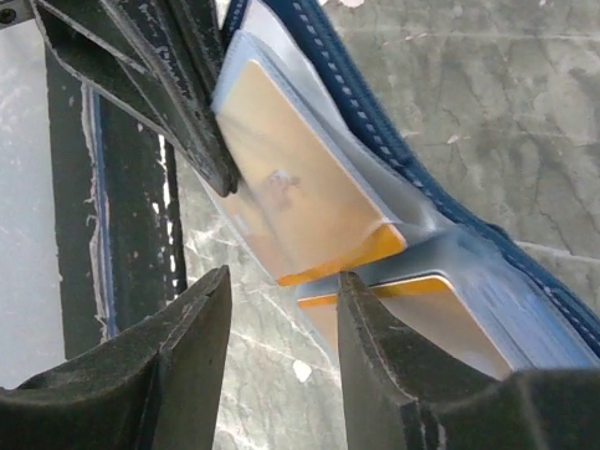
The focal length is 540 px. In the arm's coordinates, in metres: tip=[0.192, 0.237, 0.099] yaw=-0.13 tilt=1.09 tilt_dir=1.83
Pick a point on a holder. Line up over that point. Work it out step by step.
Holder: at (319, 39)
Where the gripper would land: (299, 283)
Error right in the image ~ 0.033 m
Error up in the image ~ 0.052 m
Image right, in the arm's axes = (cos(yaw), sin(yaw)) = (cos(-0.13), sin(-0.13)) = (0.992, -0.130)
Image up, in the arm's axes = (-sin(yaw), cos(yaw)) = (0.130, 0.992)
Move = error right * image right + error up * image up = 0.033 * (0.992, -0.130) + 0.052 * (0.130, 0.992) = (0.039, 0.047) m
Goal = tip + move = (0.192, 0.237) + (0.039, 0.047) = (0.231, 0.284) m
Length of the move = sqrt(0.039**2 + 0.047**2) = 0.061 m
Lined up already (within 0.02 m)? 0.061 >= 0.02, so no
